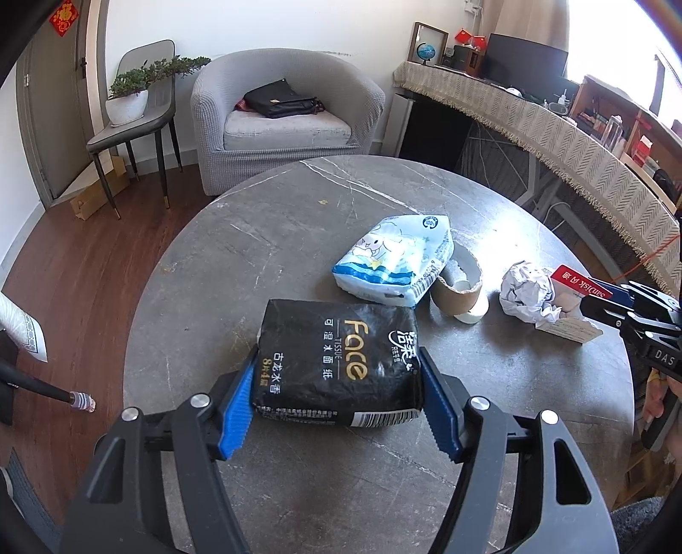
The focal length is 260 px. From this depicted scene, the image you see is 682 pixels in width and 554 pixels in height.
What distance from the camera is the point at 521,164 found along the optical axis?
1055 millimetres

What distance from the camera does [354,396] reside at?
3.67 inches

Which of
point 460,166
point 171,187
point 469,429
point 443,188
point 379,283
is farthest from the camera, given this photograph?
point 460,166

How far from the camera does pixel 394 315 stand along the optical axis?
0.402ft

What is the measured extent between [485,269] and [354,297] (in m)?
0.125

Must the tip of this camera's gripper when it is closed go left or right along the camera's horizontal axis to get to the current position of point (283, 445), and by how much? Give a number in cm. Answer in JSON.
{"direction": "left", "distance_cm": 2.5}

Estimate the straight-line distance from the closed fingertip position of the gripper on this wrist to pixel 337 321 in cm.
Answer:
2.2

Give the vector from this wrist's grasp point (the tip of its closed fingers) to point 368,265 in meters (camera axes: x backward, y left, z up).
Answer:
(-0.024, -0.018, 0.045)

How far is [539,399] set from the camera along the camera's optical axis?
126 millimetres

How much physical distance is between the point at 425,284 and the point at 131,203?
4.904 ft

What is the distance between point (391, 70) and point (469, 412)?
1.737 meters

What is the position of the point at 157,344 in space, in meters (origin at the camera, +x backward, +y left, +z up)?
(-0.121, 0.103, -0.035)

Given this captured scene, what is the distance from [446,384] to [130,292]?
98.1cm

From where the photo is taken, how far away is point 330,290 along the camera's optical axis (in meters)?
0.164

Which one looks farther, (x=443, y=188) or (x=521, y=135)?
(x=521, y=135)

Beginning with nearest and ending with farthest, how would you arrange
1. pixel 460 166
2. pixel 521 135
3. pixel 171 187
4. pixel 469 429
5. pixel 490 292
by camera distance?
pixel 469 429, pixel 490 292, pixel 521 135, pixel 171 187, pixel 460 166

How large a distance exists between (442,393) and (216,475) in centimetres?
7.6

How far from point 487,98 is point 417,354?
1144 millimetres

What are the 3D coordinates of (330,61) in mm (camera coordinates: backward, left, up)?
(-902, 40, 1038)

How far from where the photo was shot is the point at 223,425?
0.217 feet

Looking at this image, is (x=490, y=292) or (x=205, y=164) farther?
(x=205, y=164)

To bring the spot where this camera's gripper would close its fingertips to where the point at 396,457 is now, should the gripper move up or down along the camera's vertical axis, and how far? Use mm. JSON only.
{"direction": "down", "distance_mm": 49}

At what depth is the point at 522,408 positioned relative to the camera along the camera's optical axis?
12.2 centimetres

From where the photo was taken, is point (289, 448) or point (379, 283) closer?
point (289, 448)

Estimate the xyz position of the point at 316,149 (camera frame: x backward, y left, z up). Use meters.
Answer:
(-0.891, 0.082, 0.498)

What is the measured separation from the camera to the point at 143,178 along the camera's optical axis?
1176 mm

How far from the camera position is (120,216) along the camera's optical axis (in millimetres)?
942
